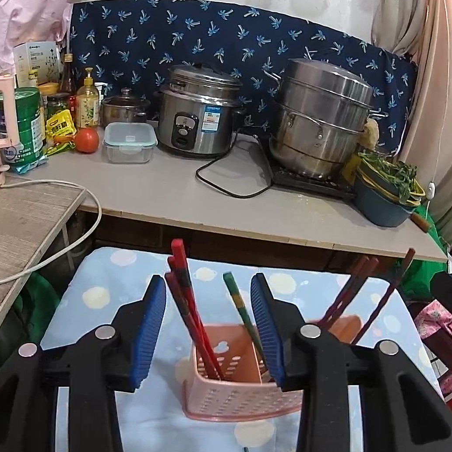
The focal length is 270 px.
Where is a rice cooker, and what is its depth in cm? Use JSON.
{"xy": [200, 119], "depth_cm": 73.0}
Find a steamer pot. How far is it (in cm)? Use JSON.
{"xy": [320, 123], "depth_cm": 63.2}
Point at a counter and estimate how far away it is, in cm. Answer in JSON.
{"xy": [171, 198], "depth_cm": 61.2}
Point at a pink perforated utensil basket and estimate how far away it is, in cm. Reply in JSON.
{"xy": [241, 397], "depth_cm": 20.9}
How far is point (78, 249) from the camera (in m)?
0.643
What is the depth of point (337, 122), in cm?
63.2
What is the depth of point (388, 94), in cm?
83.1
